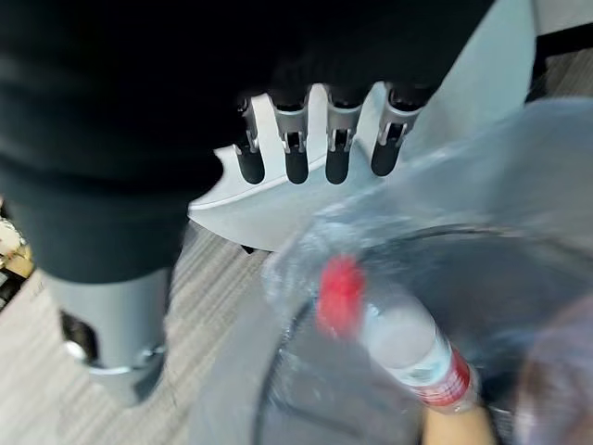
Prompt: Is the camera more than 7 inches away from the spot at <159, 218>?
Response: no

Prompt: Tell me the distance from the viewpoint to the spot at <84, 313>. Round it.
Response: 8 centimetres

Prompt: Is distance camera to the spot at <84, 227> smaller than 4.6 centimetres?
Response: no

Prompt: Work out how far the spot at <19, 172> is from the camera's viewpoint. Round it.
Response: 6 centimetres

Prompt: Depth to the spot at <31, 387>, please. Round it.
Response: 114 centimetres

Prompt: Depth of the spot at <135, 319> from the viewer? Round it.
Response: 9 centimetres

